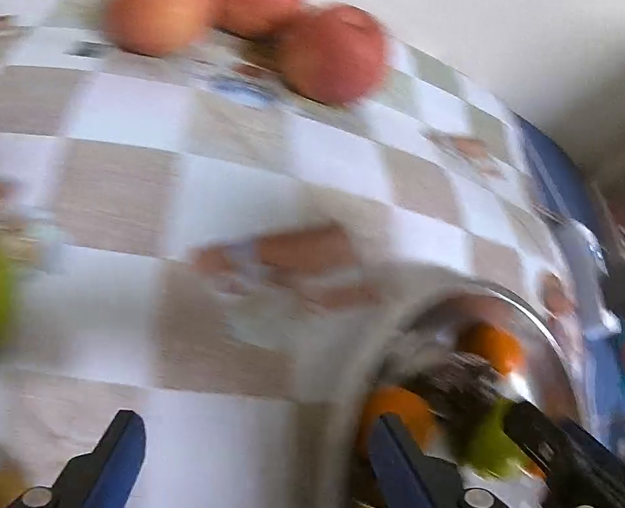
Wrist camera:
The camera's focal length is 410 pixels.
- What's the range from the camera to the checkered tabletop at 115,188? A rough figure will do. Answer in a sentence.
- In camera coordinates, the checkered tabletop at 115,188 has a depth of 7 inches.
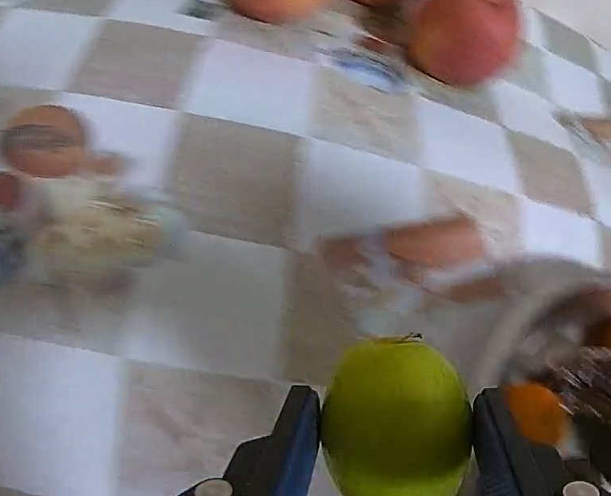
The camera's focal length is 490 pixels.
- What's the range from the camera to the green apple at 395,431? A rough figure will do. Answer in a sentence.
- In camera coordinates, the green apple at 395,431 has a depth of 4 inches.
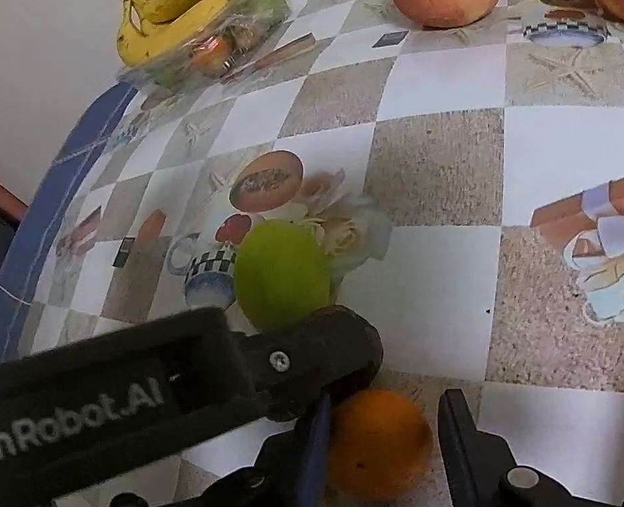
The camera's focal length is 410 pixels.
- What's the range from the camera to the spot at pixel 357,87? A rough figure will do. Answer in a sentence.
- In camera coordinates, the spot at pixel 357,87 has a depth of 9 inches.
